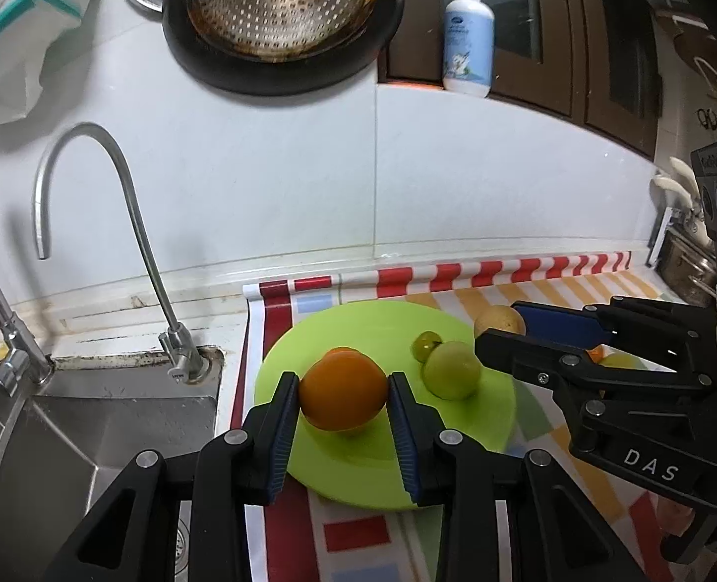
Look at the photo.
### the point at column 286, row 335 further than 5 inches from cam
Yes

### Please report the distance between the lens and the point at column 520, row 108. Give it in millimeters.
Depth: 288 millimeters.

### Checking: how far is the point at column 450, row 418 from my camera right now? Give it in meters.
Looks like 0.223 meters.

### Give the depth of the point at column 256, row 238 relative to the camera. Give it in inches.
12.6 inches or so.

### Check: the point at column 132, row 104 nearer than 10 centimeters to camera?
No

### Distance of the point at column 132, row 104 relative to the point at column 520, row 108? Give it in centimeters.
About 43.7 centimeters.

